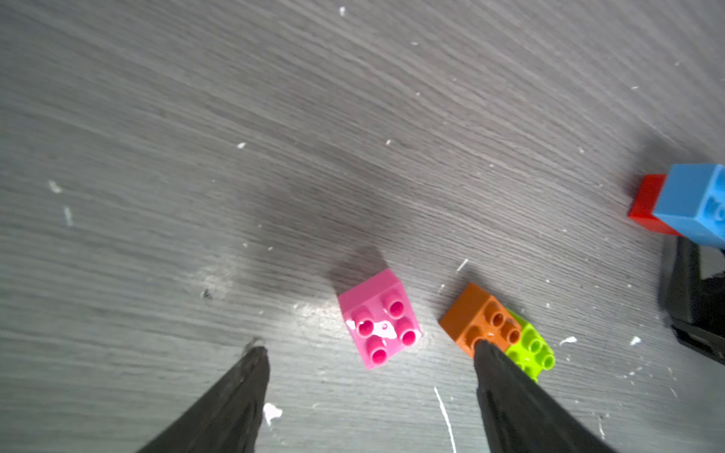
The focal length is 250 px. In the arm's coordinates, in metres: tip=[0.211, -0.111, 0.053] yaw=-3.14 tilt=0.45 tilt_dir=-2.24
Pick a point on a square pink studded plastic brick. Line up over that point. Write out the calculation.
Square pink studded plastic brick: at (378, 315)
Where the gripper would land: (356, 334)
Offset right in the image ≈ 0.011 m
Offset up in the image ≈ 0.006 m
Image right, in the arm's axes = (cos(yaw), sin(yaw)) = (cos(-3.14), sin(-3.14)) = (-1.000, -0.002)
Image up, in the arm's axes = (-sin(yaw), cos(yaw)) = (0.002, -1.000)
Move = offset right × image right + offset up × image up = 0.011 × (-1.000, -0.002) + 0.006 × (0.002, -1.000) = (-0.011, -0.006) m
Goal = tip + move = (0.211, -0.111) + (-0.011, -0.006) = (0.200, -0.117) m
Length of the move = √((-0.011)² + (-0.006)²) = 0.013 m
Already lined up (within 0.02 m)? 0.013 < 0.02, so yes
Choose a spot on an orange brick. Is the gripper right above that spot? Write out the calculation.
Orange brick: at (477, 319)
Where the gripper would land: (356, 334)
Offset right in the image ≈ 0.066 m
Offset up in the image ≈ -0.005 m (measured in the arm's xy plane; from this camera angle, the point appears above the landing spot)
Image right, in the arm's axes = (cos(yaw), sin(yaw)) = (cos(-3.14), sin(-3.14)) = (-1.000, -0.002)
Image up, in the arm's axes = (-sin(yaw), cos(yaw)) = (0.002, -1.000)
Move = offset right × image right + offset up × image up = 0.066 × (-1.000, -0.002) + (-0.005) × (0.002, -1.000) = (-0.066, 0.005) m
Goal = tip + move = (0.211, -0.111) + (-0.066, 0.005) = (0.145, -0.106) m
Length of the move = √((-0.066)² + 0.005²) = 0.066 m
Lined up (within 0.02 m)? 0.066 ≥ 0.02, so no
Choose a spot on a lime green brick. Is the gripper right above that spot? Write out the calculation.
Lime green brick: at (532, 354)
Where the gripper would land: (356, 334)
Offset right in the image ≈ 0.106 m
Offset up in the image ≈ -0.031 m
Image right, in the arm's axes = (cos(yaw), sin(yaw)) = (cos(-3.14), sin(-3.14)) = (-1.000, -0.002)
Image up, in the arm's axes = (-sin(yaw), cos(yaw)) = (0.002, -1.000)
Move = offset right × image right + offset up × image up = 0.106 × (-1.000, -0.002) + (-0.031) × (0.002, -1.000) = (-0.106, 0.031) m
Goal = tip + move = (0.211, -0.111) + (-0.106, 0.031) = (0.105, -0.080) m
Length of the move = √((-0.106)² + 0.031²) = 0.110 m
Lined up (within 0.02 m)? 0.110 ≥ 0.02, so no
